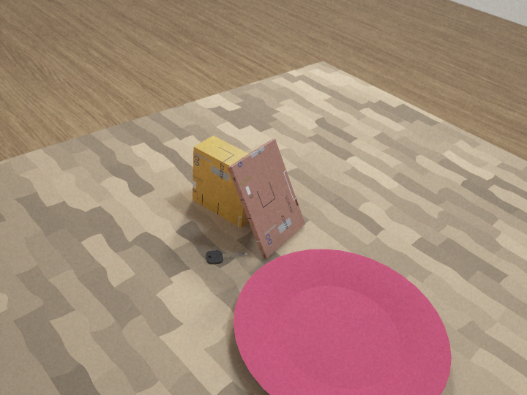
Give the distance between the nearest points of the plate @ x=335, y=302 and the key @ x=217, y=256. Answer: Approx. 3.9 cm.
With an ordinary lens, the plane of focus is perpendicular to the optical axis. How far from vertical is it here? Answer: Approx. 38 degrees.
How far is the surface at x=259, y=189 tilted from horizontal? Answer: Approx. 58 degrees.
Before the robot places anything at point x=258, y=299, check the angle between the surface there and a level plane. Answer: Approx. 14 degrees.
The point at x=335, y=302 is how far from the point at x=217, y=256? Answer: Approx. 16.0 cm.
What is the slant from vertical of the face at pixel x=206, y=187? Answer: Approx. 0 degrees.
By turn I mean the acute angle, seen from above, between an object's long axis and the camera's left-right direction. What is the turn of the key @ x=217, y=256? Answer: Approx. 13 degrees.
